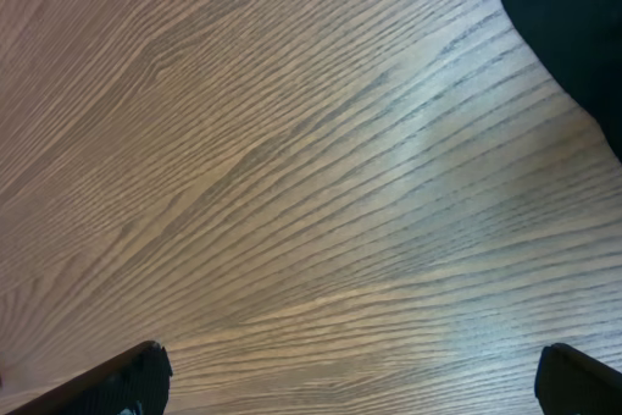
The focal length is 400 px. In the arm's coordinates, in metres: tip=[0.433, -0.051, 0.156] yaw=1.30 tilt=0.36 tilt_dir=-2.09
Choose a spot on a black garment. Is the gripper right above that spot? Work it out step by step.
Black garment: at (615, 46)
Where the gripper would land: (446, 191)
Gap right in the image ~ 0.071 m
Gap up in the image ~ 0.079 m
Image right, in the arm's axes = (cos(yaw), sin(yaw)) = (cos(1.30), sin(1.30)) = (0.267, 0.964)
Image up, in the arm's axes = (-sin(yaw), cos(yaw)) = (-0.964, 0.267)
Move = gap right * image right + gap up * image up = 0.071 * (0.267, 0.964) + 0.079 * (-0.964, 0.267) = (-0.057, 0.090) m
Goal = tip + move = (0.433, -0.051) + (-0.057, 0.090) = (0.376, 0.039) m
Distance to move = sqrt((-0.057)**2 + 0.090**2) = 0.107 m
Lined up (within 0.02 m)? 0.107 >= 0.02, so no
